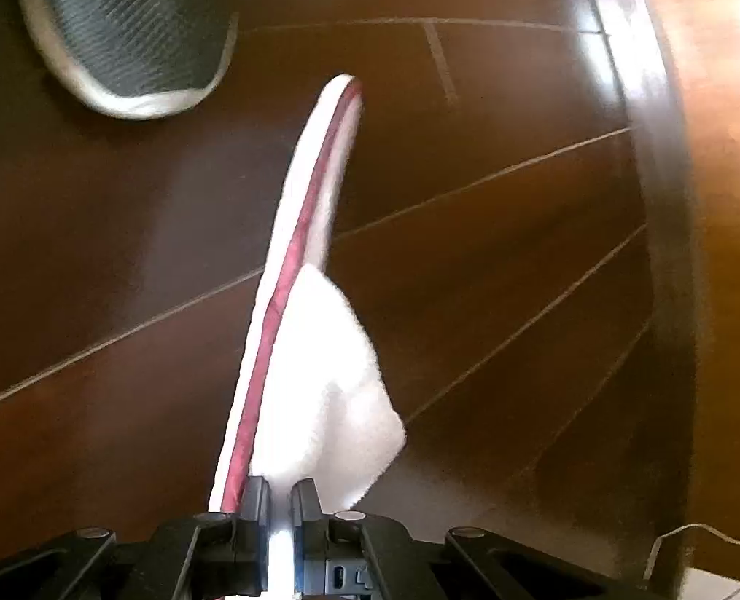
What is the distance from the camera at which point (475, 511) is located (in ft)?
1.232

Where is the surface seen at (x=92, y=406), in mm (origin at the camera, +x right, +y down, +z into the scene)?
(-111, 41, 196)

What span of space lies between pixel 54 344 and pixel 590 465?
19.72 inches

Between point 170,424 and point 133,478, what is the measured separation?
0.029 metres

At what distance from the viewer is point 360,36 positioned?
0.285 metres

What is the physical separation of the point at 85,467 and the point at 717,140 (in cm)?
71.9

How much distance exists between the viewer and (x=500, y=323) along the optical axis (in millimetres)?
379

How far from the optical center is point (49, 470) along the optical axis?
18.3 cm

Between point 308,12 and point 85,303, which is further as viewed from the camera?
point 308,12

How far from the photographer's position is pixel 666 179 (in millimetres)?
602

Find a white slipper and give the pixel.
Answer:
(322, 379)

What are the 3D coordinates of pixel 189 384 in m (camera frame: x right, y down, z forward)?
(-0.077, 0.036, 0.225)

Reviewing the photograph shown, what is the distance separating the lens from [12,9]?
16.4cm

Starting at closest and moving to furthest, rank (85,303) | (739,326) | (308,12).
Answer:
(85,303)
(308,12)
(739,326)

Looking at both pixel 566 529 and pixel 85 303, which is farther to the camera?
pixel 566 529

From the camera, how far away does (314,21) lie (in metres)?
0.264

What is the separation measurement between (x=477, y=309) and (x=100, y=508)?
25.7 centimetres

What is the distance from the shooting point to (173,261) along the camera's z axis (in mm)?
219
